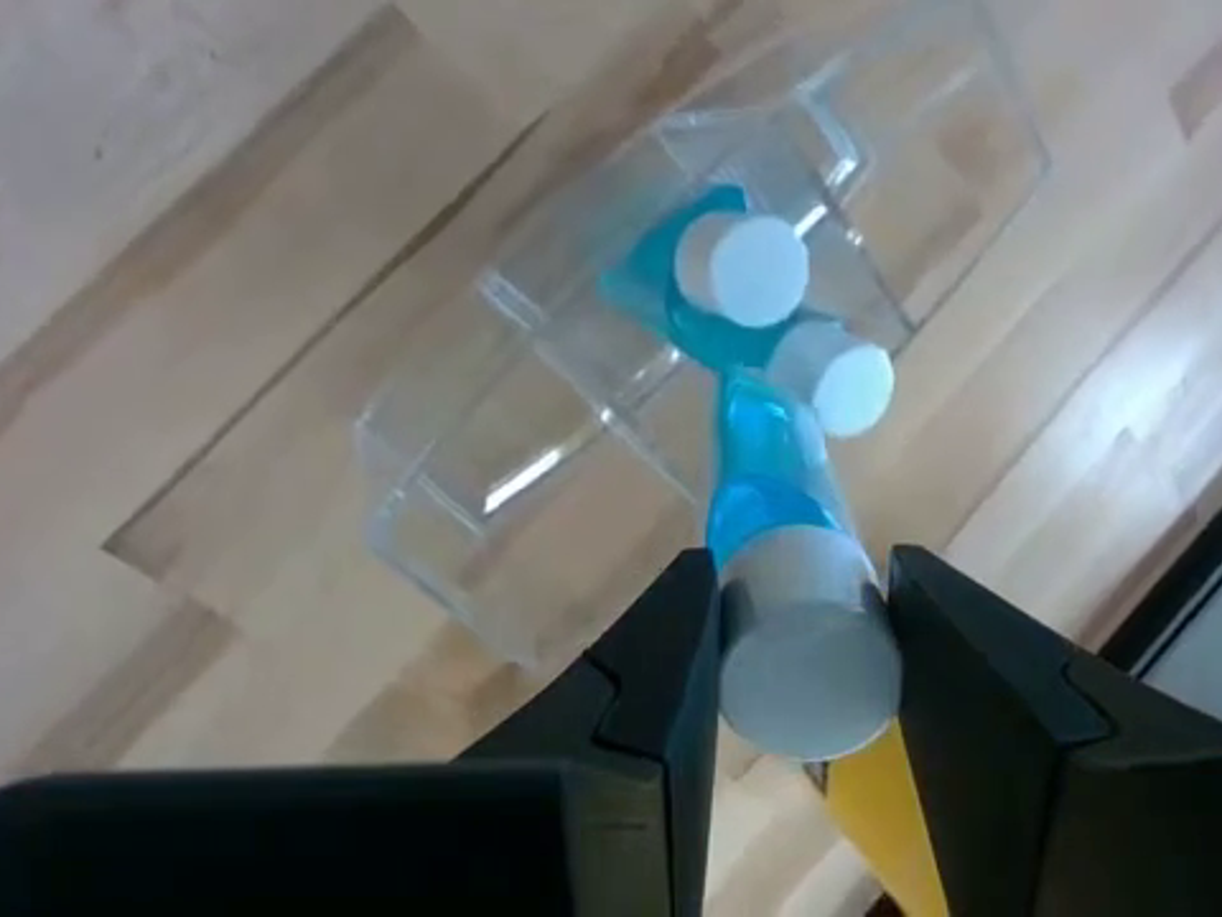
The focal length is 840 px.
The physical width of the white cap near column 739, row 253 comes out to 2.7 cm.
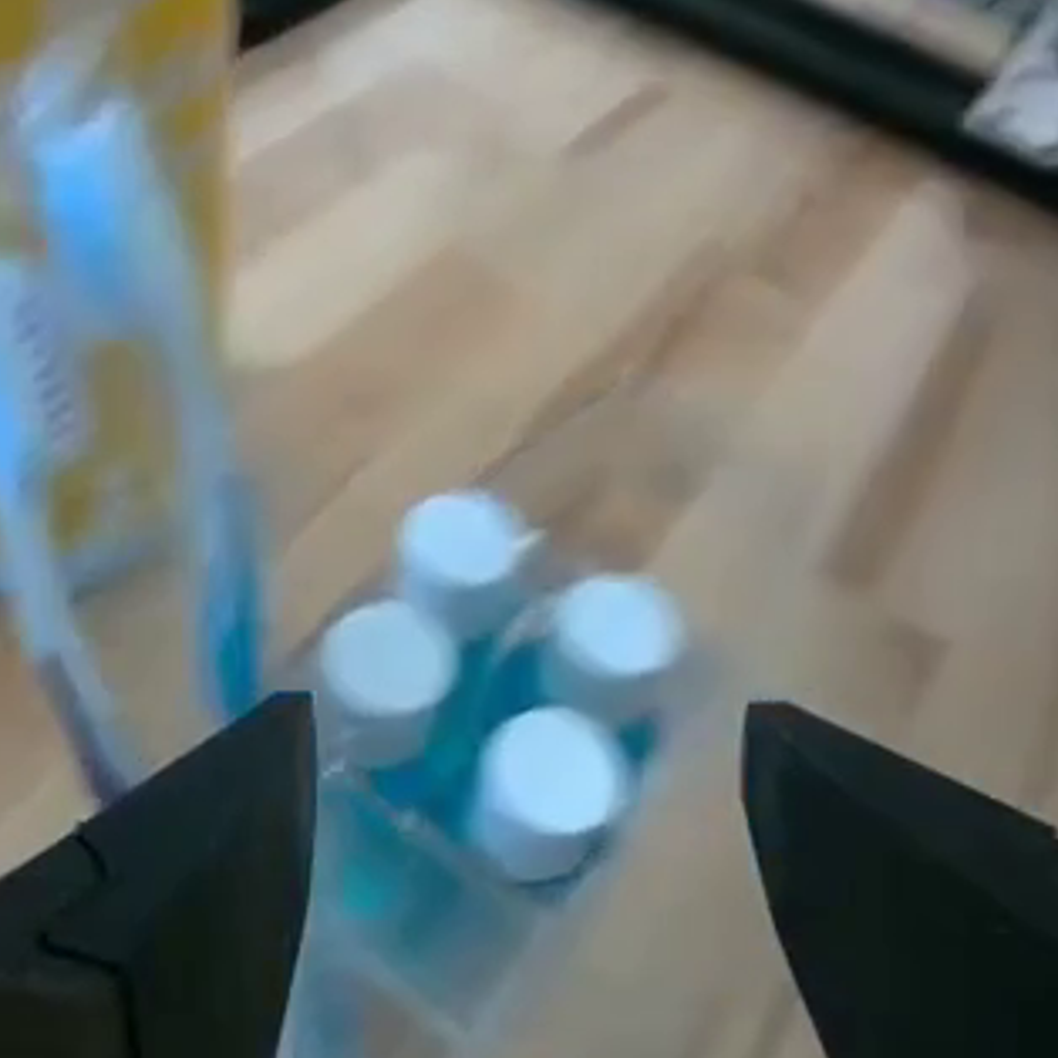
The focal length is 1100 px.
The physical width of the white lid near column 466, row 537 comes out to 2.2 cm.
